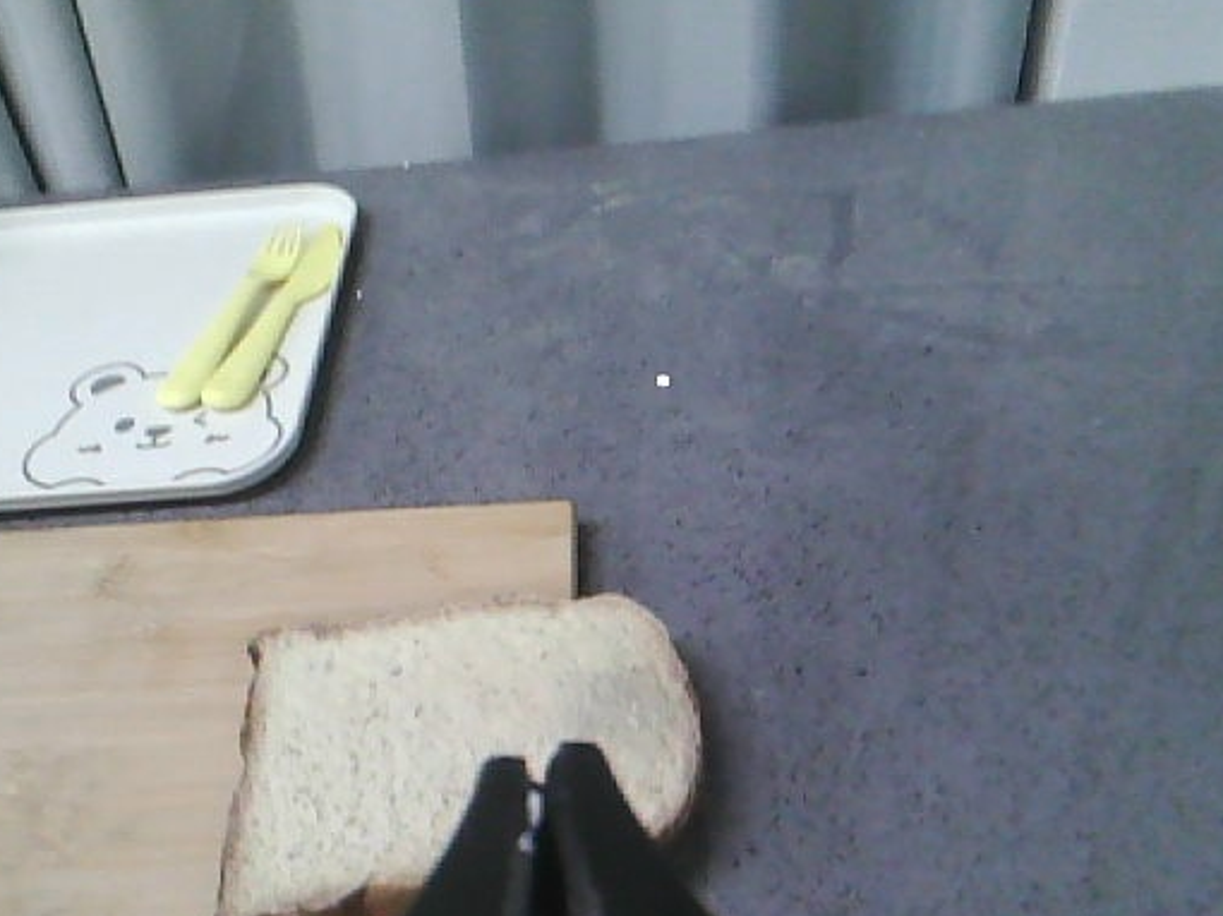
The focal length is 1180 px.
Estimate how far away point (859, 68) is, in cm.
71.5
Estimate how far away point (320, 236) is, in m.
0.643
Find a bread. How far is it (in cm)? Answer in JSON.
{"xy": [372, 730], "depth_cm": 35.5}
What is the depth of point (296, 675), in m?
0.375
